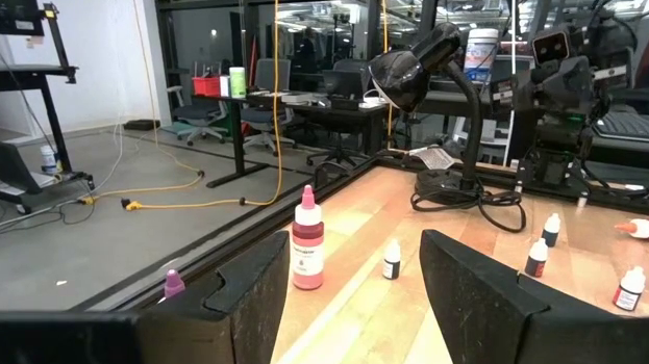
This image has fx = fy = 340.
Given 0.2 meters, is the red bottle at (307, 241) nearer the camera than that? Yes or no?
no
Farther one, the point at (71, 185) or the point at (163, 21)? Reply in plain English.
In this photo, of the point at (71, 185) and the point at (163, 21), the more distant one is the point at (163, 21).
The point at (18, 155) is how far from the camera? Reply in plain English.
Along the camera's viewing axis, the point at (18, 155) is 2.35 meters out.
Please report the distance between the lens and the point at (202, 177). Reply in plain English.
The z-distance from the camera to the point at (202, 177) is 3.14 meters.
